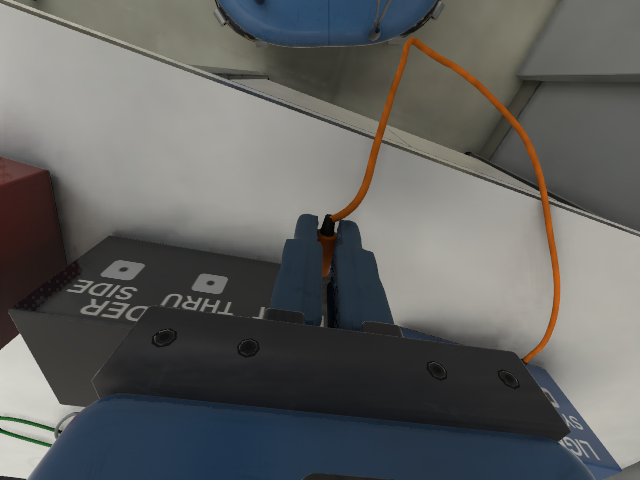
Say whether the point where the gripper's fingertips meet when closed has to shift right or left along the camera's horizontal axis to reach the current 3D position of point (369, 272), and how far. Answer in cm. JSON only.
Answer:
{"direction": "right", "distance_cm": 1.7}

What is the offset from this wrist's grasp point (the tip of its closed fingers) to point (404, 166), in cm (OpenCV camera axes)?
(5.7, -5.1, 3.5)

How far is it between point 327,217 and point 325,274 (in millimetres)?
35

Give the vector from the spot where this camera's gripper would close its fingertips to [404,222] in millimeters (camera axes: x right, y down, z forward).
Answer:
(64, -13, 58)

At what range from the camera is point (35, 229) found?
0.193 meters

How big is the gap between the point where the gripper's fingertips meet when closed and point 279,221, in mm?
69

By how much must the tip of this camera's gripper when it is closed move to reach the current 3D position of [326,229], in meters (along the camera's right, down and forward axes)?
(0.001, -0.005, -0.013)

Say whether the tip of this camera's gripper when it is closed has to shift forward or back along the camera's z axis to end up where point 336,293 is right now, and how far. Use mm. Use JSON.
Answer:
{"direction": "back", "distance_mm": 37}

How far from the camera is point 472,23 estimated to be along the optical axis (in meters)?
0.850

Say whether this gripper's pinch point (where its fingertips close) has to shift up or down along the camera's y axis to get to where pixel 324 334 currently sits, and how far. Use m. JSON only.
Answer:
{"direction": "down", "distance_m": 0.024}

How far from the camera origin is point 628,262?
229 millimetres

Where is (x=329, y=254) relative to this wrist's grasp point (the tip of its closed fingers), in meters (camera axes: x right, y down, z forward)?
(0.003, 0.009, -0.007)

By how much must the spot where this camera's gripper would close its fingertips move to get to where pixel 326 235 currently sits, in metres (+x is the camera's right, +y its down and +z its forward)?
(0.001, -0.002, -0.012)

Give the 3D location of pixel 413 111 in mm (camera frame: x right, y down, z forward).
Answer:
(344, -473, 983)

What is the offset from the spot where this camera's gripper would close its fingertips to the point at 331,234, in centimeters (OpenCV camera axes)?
(0.4, -0.2, -1.2)

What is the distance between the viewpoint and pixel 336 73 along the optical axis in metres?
0.924

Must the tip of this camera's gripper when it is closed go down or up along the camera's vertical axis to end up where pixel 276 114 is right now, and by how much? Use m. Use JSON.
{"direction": "up", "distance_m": 0.080}

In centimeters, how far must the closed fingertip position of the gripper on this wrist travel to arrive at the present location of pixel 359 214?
6.4
